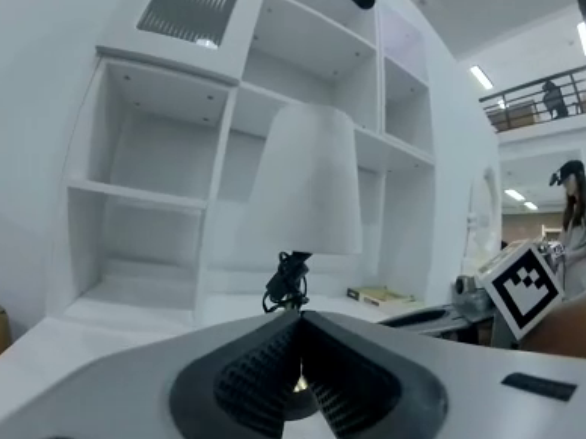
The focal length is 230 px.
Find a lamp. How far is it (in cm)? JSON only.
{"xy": [311, 199], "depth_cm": 22.9}
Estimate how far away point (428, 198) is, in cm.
73.2
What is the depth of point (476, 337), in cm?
15.2
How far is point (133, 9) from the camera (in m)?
0.322
